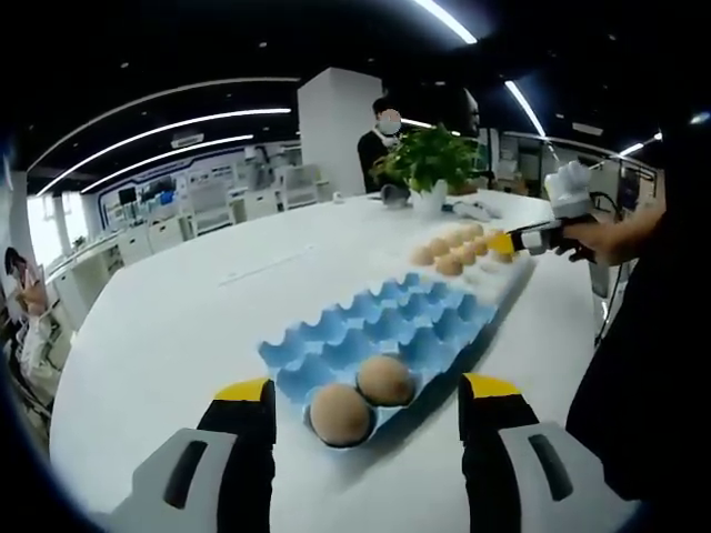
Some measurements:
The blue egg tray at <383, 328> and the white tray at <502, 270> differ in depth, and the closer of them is the blue egg tray.
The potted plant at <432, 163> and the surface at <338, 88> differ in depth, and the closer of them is the potted plant at <432, 163>.
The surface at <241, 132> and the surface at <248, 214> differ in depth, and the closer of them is the surface at <248, 214>.
